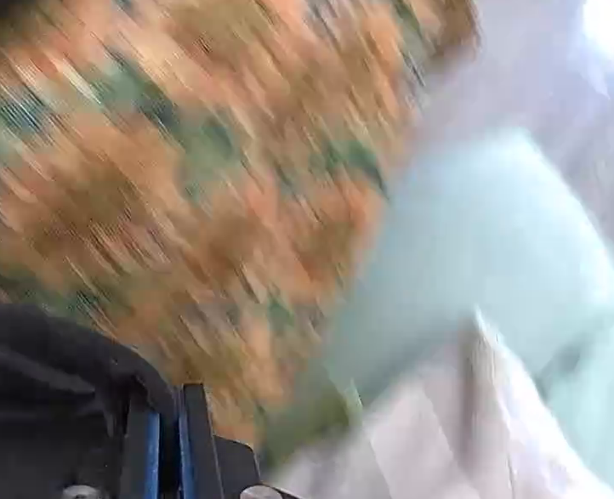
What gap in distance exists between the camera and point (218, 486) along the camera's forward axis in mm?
80

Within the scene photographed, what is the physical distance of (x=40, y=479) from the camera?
0.10m

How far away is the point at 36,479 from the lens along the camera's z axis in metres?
0.10

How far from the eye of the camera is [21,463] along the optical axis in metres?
0.10

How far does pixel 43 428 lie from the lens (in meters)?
0.11

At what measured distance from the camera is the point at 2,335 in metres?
0.10

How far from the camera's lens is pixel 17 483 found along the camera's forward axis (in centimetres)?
10.2

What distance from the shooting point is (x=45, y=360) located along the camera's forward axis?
0.340ft
